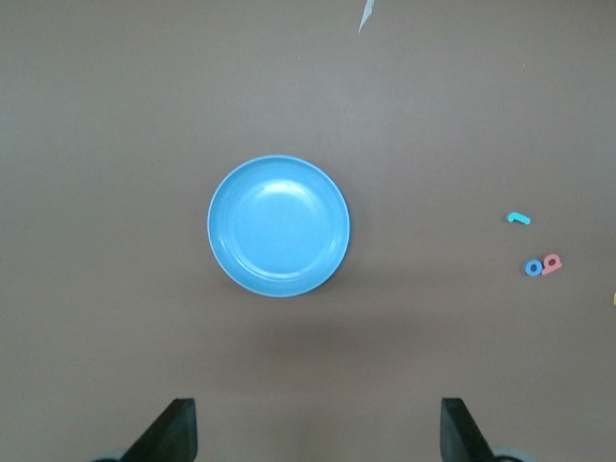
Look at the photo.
Operator: To aim straight at the blue plate seen at column 276, row 218, how far up or down in the end effector's frame should the gripper travel?
A. down by 7.0 cm B. up by 7.0 cm
Robot: B.
Operator: Does the blue plate seen at column 276, row 218 lie on the left-hand or right-hand side of the gripper?
A. left B. right
Robot: A.
Operator: How far forward until the jaws are level with the blue plate seen at column 276, row 218?
A. 25.3 cm B. 74.8 cm C. 43.5 cm D. 128.7 cm
Robot: C.
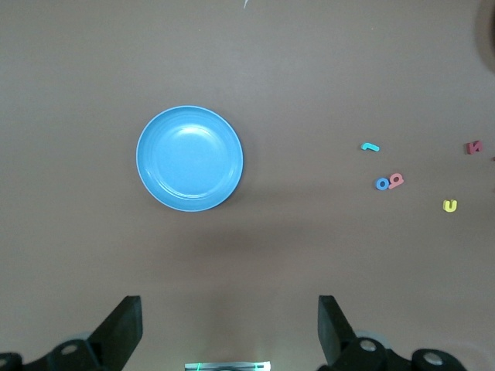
Operator: To aim straight at the blue plate seen at column 189, row 151, how far up or down in the end effector's frame should the gripper travel?
A. down by 9.8 cm B. up by 9.8 cm
Robot: B.
Operator: Does the blue plate seen at column 189, row 151 lie on the left-hand or right-hand side of the gripper?
A. right B. left
Robot: B.
Operator: How far forward until the jaws are level with the blue plate seen at column 189, row 151?
A. 23.8 cm B. 41.4 cm
Robot: B.
